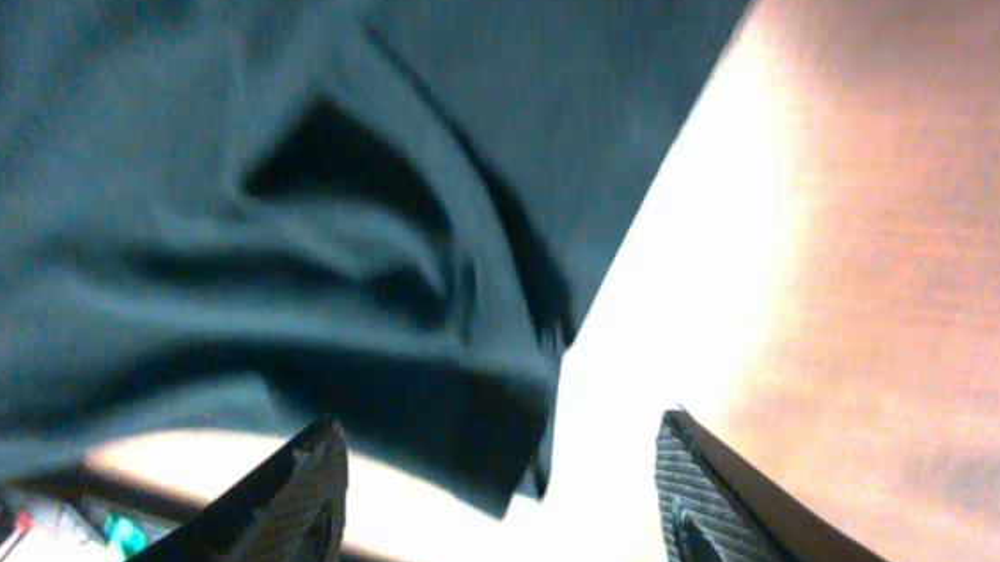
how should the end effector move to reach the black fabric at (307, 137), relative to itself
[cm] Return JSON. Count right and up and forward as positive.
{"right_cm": -5.7, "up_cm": 3.0, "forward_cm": 9.7}
